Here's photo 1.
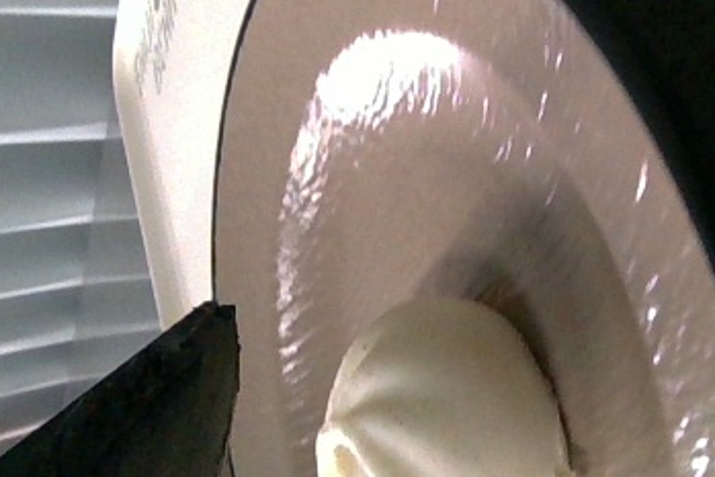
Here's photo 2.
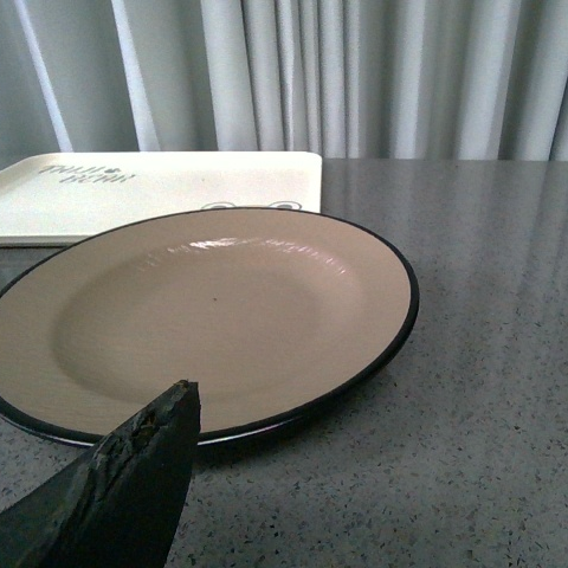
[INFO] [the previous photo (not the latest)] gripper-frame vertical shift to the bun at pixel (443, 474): 0.050 m down
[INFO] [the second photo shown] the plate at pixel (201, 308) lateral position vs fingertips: 0.098 m to the left
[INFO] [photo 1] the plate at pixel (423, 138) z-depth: 0.188 m
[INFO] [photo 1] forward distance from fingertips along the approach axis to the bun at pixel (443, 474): 0.018 m
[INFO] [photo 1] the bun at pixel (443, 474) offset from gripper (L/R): 0.015 m to the left
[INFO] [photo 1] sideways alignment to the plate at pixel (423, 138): 0.022 m to the left
